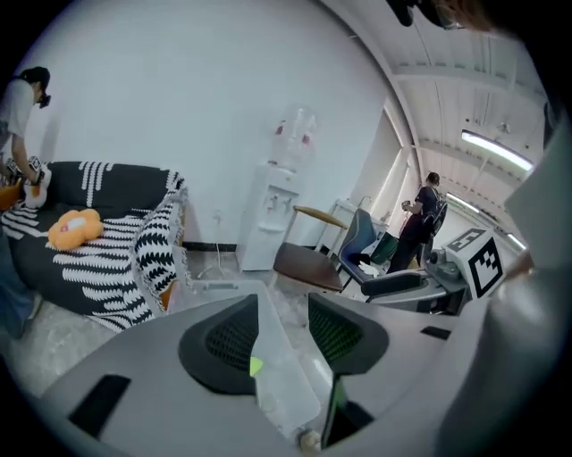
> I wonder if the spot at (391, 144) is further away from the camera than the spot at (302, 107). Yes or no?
yes
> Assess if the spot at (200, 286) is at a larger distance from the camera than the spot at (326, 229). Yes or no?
no
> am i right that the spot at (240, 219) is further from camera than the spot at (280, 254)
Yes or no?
yes
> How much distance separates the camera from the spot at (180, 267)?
0.373 meters, roughly.
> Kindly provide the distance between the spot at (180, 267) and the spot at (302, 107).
The distance is about 1.089 meters.
